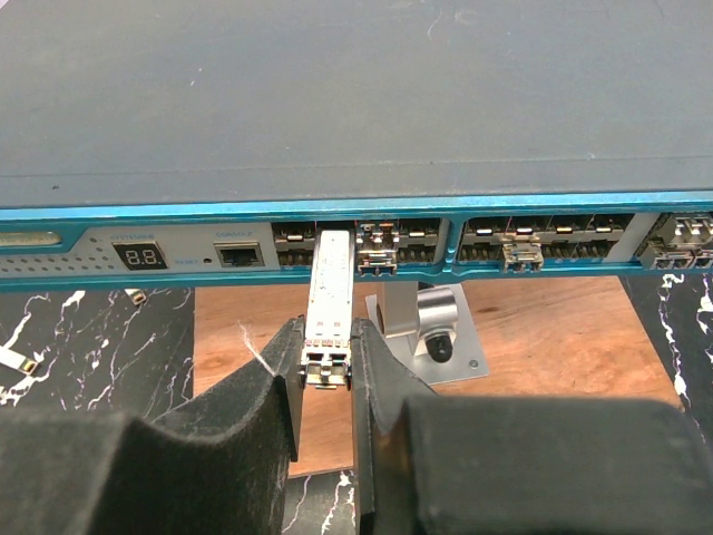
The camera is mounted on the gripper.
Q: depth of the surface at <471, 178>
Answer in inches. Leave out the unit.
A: 6
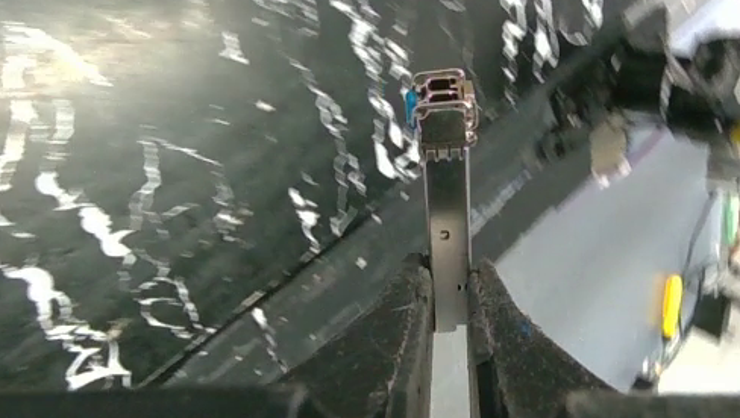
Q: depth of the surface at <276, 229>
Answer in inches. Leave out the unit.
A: 15
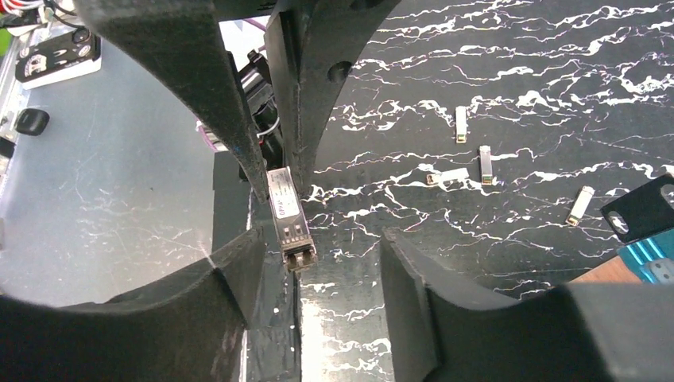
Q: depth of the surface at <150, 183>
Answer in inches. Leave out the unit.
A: 21
